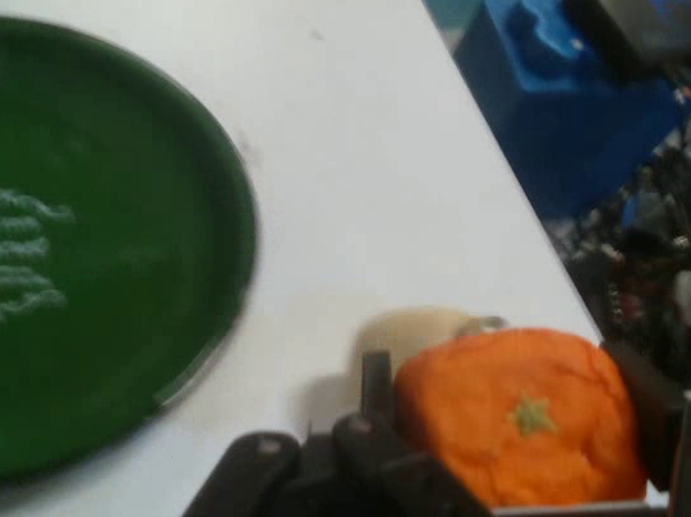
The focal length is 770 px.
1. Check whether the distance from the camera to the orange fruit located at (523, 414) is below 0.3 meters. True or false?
True
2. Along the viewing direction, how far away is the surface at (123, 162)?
0.374 meters
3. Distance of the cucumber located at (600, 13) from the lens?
Not visible
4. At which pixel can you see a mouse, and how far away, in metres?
No mouse in this image
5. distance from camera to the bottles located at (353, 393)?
Not in frame
